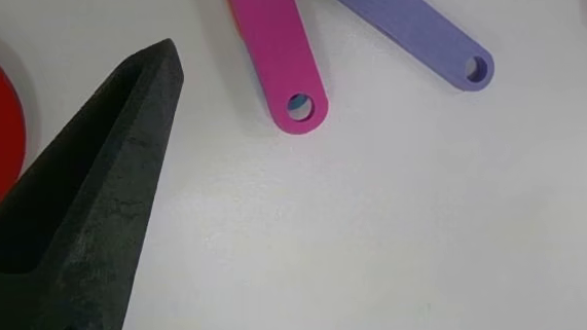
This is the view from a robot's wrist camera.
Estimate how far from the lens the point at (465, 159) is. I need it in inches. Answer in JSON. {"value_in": 10.3}
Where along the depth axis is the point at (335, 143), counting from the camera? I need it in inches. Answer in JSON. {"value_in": 9.7}
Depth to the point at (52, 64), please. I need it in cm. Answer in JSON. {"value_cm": 21.5}
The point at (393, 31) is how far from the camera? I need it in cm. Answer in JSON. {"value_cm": 23.6}
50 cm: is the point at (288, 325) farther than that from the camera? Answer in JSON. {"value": false}
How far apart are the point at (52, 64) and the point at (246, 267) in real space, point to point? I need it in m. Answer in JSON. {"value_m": 0.094}
